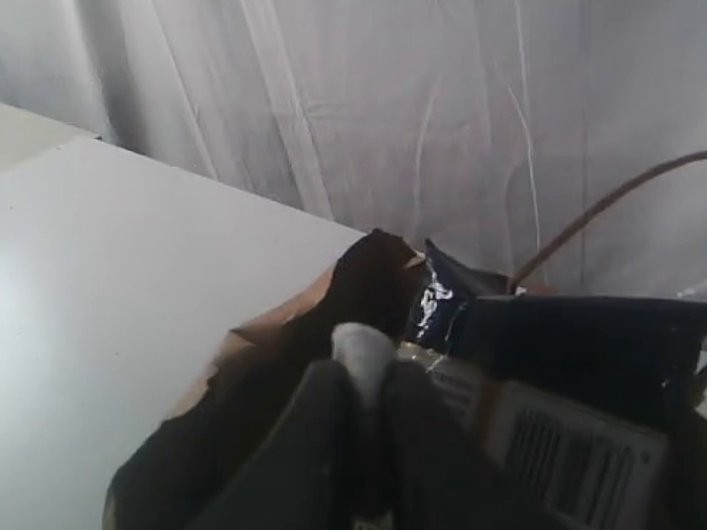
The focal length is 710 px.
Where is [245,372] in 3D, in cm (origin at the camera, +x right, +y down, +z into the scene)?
(-3.7, 3.7, 24.7)

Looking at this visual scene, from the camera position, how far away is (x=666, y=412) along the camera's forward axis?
0.599ft

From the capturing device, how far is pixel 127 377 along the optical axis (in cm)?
59.9

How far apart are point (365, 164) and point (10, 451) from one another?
17.48 inches

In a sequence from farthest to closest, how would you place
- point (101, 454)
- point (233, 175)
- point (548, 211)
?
point (233, 175)
point (548, 211)
point (101, 454)

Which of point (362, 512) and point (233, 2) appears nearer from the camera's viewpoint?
point (362, 512)

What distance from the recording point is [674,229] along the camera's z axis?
583 mm

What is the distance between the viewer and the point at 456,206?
0.730m

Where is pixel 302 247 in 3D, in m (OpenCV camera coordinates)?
(-0.051, -0.017, 0.710)

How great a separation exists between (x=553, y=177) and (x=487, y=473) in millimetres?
582

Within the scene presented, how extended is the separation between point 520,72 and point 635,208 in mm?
150

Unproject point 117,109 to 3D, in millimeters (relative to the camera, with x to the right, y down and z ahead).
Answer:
(-381, -251, 1137)

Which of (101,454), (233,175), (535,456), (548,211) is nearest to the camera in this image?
(535,456)

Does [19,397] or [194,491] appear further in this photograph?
[19,397]

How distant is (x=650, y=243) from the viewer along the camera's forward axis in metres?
0.605

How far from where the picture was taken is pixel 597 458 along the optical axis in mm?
185

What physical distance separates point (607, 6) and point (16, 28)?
42.74 inches

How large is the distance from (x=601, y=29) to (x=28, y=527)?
545 mm

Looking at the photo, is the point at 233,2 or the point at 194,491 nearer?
the point at 194,491

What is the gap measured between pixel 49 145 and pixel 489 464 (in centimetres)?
107.8

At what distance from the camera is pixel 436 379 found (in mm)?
197

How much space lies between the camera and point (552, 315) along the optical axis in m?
0.192

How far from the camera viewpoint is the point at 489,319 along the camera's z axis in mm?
196
